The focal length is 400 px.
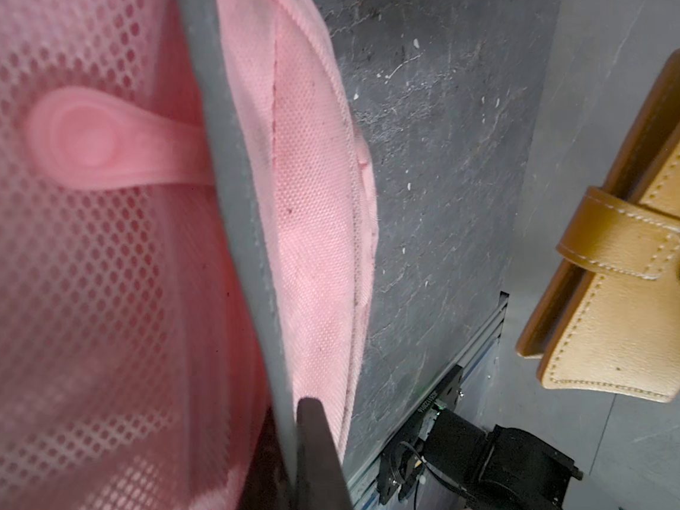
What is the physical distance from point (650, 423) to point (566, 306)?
70.1cm

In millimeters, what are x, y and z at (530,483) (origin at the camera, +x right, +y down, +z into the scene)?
(184, 207, 448)

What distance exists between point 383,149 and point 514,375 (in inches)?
25.47

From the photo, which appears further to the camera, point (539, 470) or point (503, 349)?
point (503, 349)

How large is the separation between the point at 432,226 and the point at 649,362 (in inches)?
9.51

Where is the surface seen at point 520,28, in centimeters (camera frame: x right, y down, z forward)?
(20.1, -24.0, 44.6)

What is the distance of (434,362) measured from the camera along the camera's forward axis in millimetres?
523

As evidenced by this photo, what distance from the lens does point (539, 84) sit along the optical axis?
0.56 meters

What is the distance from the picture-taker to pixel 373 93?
0.845 ft

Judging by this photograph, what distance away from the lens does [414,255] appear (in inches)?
15.12

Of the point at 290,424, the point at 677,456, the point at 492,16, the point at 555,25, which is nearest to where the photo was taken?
the point at 290,424

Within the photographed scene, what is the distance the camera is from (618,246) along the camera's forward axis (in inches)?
5.35

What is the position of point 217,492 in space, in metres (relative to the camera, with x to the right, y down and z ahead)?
(-0.028, 0.049, 0.093)

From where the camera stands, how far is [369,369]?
377 millimetres

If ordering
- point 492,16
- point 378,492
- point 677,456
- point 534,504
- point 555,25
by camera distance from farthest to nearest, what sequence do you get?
1. point 677,456
2. point 555,25
3. point 378,492
4. point 534,504
5. point 492,16

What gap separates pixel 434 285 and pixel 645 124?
1.070 feet

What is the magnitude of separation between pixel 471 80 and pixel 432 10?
107 mm

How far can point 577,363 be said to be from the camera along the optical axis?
15.8cm

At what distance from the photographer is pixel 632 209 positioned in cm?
13.1

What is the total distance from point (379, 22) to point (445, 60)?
106 mm

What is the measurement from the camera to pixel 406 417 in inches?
19.61

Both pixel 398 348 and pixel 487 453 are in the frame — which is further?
pixel 487 453

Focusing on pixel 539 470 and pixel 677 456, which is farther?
pixel 677 456
